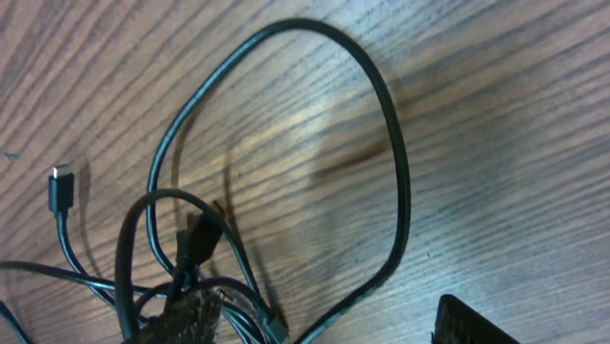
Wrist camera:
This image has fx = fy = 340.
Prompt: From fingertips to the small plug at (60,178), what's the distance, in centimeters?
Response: 19.5 centimeters in a straight line.

